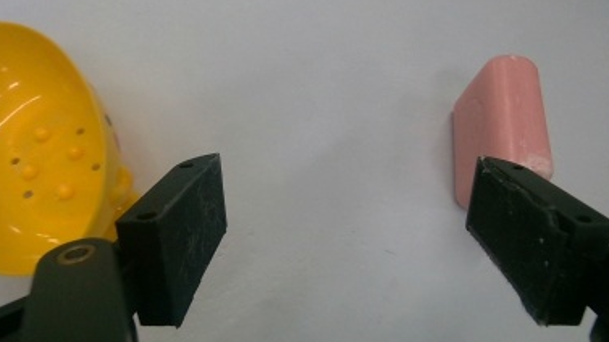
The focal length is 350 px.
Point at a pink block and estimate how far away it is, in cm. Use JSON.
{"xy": [499, 120], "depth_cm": 17.7}
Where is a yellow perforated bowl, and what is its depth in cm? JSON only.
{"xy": [39, 144], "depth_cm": 17.5}
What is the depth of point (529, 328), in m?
0.186
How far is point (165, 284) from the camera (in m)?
0.074
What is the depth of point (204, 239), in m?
0.091
